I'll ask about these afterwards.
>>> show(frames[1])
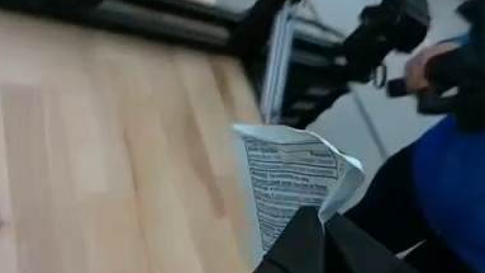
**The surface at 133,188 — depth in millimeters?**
368

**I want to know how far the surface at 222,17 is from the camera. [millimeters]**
556

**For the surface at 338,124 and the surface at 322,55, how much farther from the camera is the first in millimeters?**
1500

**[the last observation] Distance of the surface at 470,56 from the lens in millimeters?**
446

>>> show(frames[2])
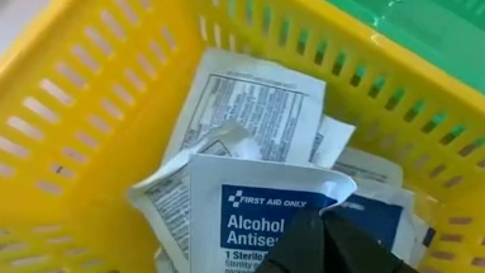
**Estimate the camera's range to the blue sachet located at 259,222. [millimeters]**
115

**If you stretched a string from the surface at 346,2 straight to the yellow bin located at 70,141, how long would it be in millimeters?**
104

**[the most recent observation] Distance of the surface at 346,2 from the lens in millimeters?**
120

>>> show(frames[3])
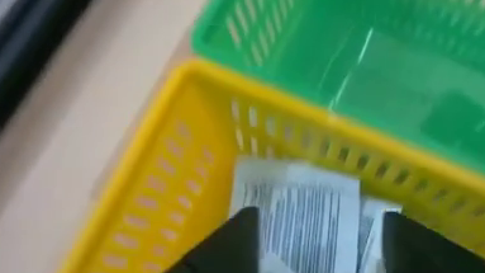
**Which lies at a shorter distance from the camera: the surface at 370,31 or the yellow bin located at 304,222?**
yellow bin located at 304,222

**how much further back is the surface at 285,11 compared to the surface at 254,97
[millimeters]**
61

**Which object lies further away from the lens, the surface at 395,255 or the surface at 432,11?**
surface at 432,11

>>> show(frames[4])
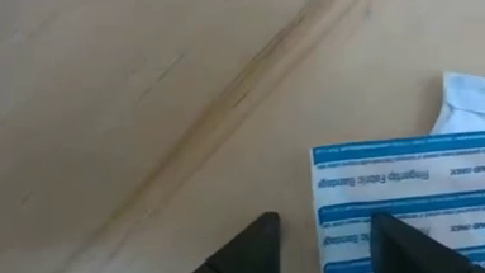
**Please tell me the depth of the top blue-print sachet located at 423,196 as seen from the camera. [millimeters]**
110

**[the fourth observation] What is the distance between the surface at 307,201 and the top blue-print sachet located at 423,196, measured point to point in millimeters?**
33

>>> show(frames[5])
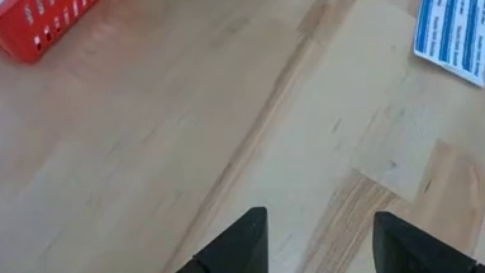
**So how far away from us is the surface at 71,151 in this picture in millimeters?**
212

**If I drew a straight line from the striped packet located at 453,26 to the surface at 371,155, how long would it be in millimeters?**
126

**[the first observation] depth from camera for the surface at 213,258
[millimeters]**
368

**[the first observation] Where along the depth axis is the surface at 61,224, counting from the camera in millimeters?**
319

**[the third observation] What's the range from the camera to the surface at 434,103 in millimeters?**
185

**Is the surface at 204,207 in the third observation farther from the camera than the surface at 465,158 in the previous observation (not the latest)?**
Yes

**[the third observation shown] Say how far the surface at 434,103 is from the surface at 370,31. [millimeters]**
48

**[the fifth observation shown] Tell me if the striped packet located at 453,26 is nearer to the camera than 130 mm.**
No

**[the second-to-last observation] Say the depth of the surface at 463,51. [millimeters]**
111

